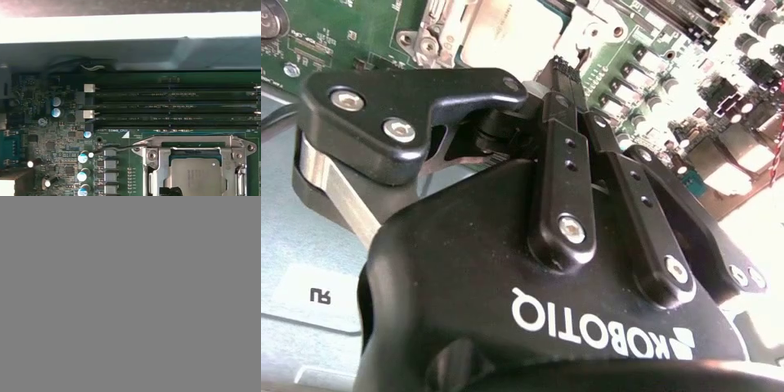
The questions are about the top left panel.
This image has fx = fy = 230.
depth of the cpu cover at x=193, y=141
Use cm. About 18.5 cm.
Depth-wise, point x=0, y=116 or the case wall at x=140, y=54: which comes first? The nearer one is the case wall at x=140, y=54.
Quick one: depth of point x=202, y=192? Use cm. Maybe 17.8 cm.
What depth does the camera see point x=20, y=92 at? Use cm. Point x=20, y=92 sits about 20.0 cm away.
